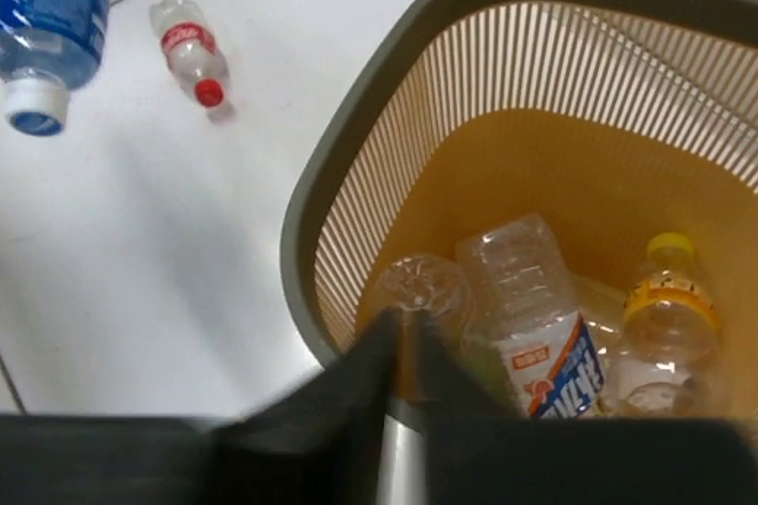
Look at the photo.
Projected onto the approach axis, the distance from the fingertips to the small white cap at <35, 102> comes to 7.7 in.
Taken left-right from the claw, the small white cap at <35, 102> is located 8.8 in left.
